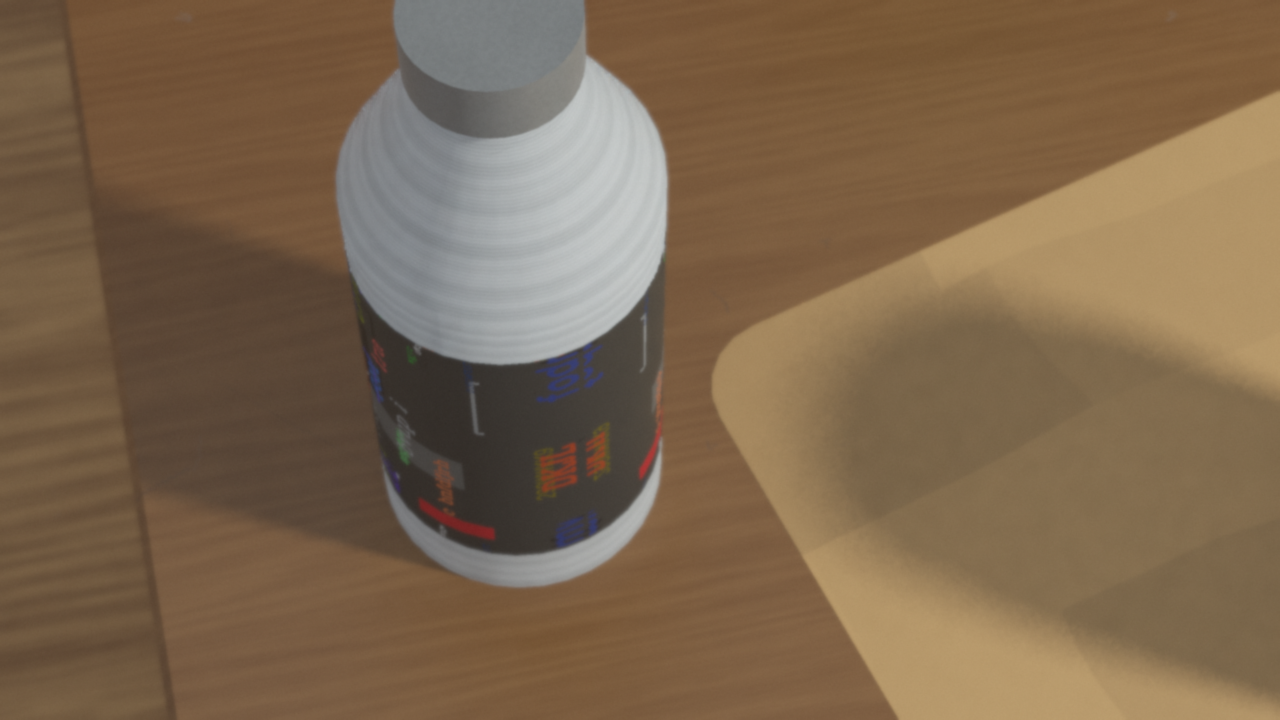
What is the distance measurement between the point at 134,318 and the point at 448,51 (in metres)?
0.177

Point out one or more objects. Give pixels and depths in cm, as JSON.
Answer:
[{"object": "bottle", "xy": [509, 289], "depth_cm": 45.6}]

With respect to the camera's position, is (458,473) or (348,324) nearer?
(458,473)

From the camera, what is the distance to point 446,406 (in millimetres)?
491

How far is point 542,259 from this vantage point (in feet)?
1.491

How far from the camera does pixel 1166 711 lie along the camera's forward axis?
54.1 cm

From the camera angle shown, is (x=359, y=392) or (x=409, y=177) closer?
(x=409, y=177)

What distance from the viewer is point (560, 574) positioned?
551mm

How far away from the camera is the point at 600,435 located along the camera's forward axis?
508mm

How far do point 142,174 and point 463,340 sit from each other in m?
0.160

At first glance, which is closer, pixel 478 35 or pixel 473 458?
pixel 478 35

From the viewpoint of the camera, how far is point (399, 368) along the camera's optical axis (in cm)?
48.9

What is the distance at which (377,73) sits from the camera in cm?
61.4

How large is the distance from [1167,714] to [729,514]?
0.313ft

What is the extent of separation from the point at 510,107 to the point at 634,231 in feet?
0.141

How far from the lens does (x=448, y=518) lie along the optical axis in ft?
1.749

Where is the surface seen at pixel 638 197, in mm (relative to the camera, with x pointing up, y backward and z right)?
(27, -463, 0)

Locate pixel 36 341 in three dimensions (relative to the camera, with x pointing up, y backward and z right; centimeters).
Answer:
(0.9, -137.1, -30.0)
